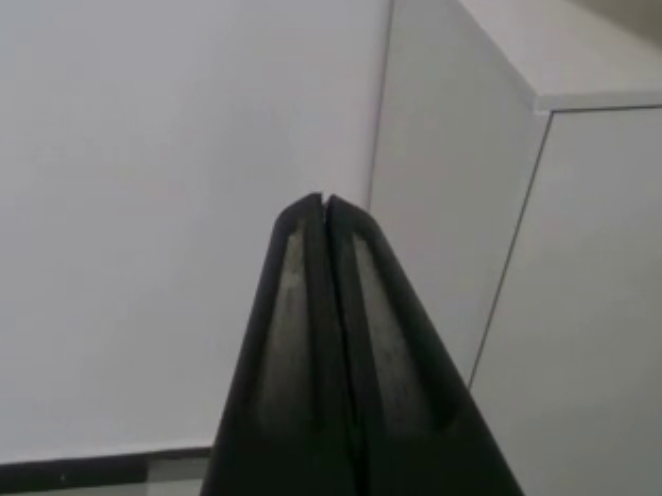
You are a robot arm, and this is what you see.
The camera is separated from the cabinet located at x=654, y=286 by 17.0 inches.
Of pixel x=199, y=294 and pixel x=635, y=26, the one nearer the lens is pixel x=635, y=26.
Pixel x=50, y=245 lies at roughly 25.4 inches from the camera.
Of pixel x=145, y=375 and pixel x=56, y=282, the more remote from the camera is pixel x=145, y=375.
